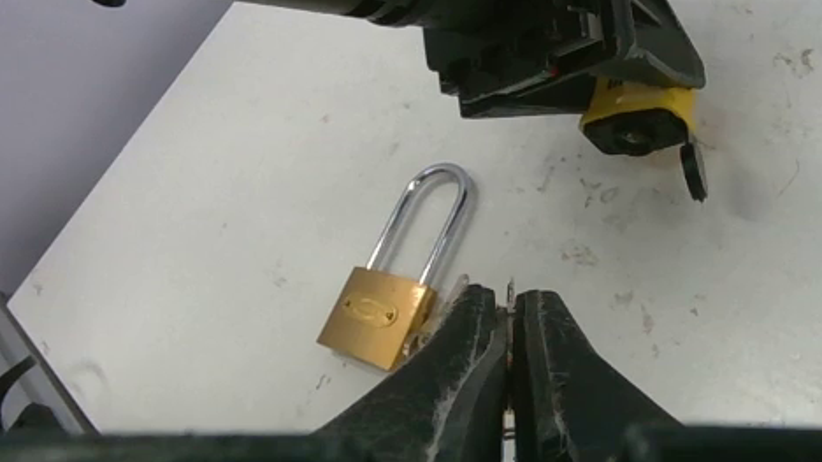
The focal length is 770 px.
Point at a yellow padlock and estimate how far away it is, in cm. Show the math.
Position in the image: (383, 306)
Opposite edges: (355, 358), (457, 165)
Apparent size = √((457 − 355)² + (358 − 165)²) = 218 px
Physical size ≈ 11.6 cm
Distance = focal length × physical size ÷ apparent size = 770 × 11.6 ÷ 218 = 41.0 cm
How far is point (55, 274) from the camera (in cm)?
59.6
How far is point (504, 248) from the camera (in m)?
0.381
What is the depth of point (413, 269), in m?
0.404
